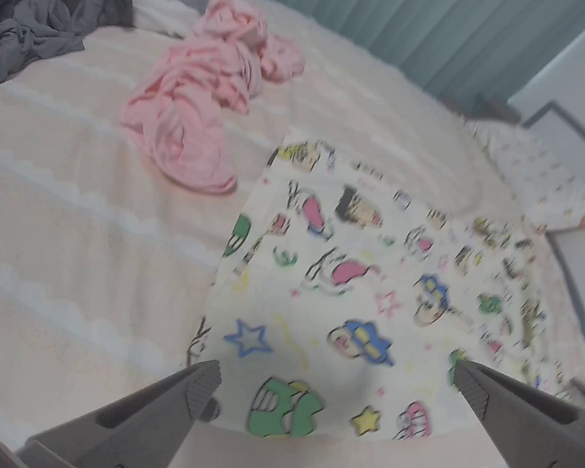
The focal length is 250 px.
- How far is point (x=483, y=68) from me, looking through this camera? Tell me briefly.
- The depth at point (x=483, y=68) is 41.1 inches.
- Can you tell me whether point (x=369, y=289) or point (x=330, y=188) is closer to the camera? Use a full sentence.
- Of the two, point (x=369, y=289) and point (x=330, y=188), the one nearest the camera is point (x=369, y=289).
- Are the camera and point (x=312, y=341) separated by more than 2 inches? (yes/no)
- yes
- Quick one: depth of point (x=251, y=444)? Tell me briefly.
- Point (x=251, y=444) has a depth from the camera of 4.6 inches.
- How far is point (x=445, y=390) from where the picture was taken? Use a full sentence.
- Relative to the camera, point (x=445, y=390) sits at a depth of 6.6 inches.
